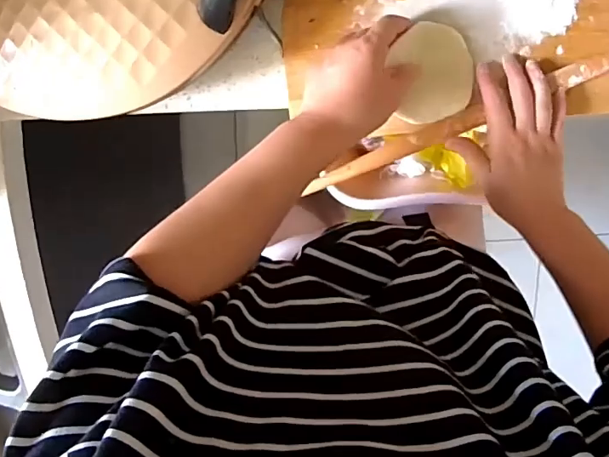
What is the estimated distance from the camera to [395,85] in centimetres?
42.5

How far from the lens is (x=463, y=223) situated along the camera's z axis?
2.097ft

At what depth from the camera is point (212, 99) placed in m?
0.507

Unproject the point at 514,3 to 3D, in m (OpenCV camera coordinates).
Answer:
(0.194, -0.211, 0.429)

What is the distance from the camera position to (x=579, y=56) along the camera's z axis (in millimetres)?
439

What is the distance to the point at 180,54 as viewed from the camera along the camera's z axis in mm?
402

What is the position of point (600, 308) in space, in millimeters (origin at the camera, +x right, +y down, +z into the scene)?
(231, 71, 365)

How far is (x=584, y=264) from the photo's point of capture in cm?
38.4

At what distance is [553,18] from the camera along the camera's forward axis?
430 mm

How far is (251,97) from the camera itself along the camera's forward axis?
0.509 m

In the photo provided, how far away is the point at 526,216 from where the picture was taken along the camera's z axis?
16.47 inches

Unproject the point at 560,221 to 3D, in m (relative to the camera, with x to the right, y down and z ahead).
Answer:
(0.217, -0.001, 0.409)
